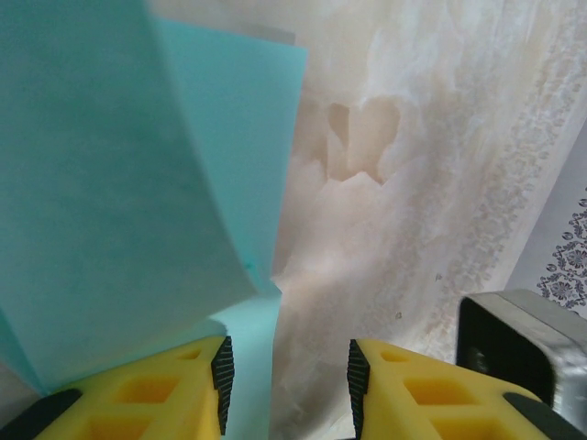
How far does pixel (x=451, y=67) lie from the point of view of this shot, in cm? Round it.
Depth: 13 cm.
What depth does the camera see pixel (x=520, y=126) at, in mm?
Somewhere near 248 mm.
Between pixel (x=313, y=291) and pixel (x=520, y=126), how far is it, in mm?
219 mm or so.
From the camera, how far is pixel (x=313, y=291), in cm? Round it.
It's 12 cm away.
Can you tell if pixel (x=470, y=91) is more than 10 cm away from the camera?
yes
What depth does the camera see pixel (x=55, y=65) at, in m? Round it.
Pixel (x=55, y=65) sits about 0.05 m away.
